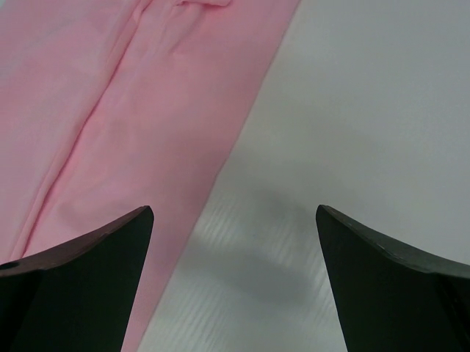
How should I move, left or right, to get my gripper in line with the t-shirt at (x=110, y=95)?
I'd say left.
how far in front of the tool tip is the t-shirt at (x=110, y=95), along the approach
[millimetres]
111 millimetres from the fingertips.
